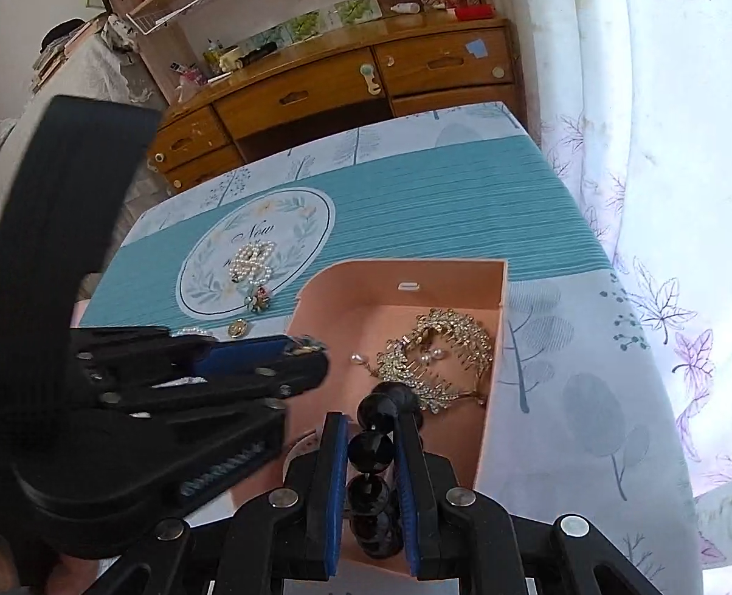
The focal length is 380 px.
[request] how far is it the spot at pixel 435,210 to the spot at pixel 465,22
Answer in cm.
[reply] About 71.6cm.
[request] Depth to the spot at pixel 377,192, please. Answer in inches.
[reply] About 15.4in from the camera.
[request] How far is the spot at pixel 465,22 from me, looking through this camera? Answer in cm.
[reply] I'd say 70.3cm.
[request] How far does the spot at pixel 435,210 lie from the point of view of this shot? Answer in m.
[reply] The depth is 0.343m.
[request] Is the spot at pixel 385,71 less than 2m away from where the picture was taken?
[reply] Yep.
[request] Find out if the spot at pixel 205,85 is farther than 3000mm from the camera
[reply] Nope.
